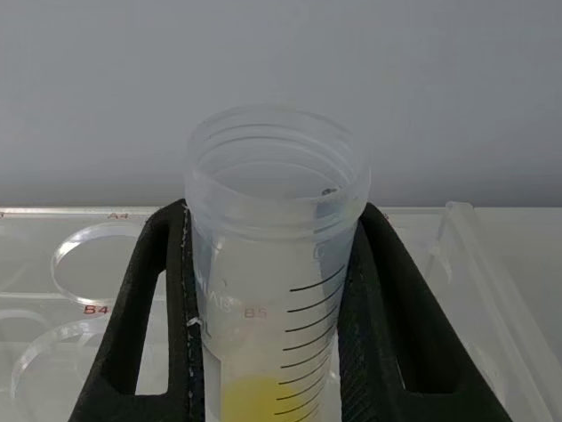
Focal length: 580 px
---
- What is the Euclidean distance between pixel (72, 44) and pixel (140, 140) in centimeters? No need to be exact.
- 5 cm
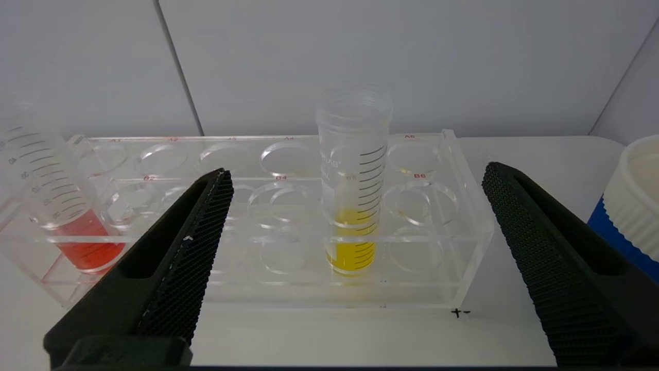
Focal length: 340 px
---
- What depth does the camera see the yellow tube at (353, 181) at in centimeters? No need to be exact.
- 14 cm
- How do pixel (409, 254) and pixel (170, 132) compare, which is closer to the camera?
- pixel (409, 254)
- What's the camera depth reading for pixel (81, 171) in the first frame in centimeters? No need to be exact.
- 28 cm
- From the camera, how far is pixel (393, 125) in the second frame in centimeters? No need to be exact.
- 33 cm
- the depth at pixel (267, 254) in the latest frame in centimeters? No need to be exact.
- 22 cm
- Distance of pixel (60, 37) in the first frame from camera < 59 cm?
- yes
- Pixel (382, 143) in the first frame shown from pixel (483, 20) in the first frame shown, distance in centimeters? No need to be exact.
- 7 cm
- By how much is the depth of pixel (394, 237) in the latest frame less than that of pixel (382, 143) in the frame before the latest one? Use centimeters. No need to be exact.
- 14 cm
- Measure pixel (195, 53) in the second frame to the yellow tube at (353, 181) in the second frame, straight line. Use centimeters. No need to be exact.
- 22 cm
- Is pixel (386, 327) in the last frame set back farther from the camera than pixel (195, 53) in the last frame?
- no
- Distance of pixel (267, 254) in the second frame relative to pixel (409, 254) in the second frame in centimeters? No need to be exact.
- 9 cm
